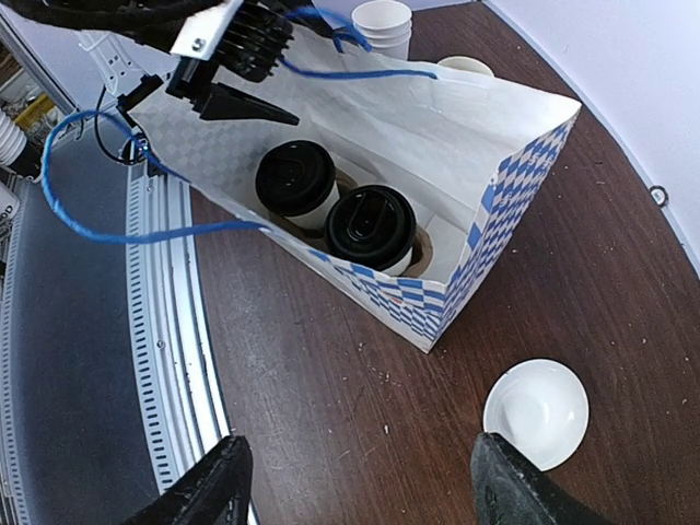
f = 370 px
Without any mirroring error, which side of the gripper does the black lid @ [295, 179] show up on in the camera image, right or left? -> left
To tap the black lid on the edge nearest to the gripper, which edge should the gripper aim for, left or right as seen by the camera? -> right
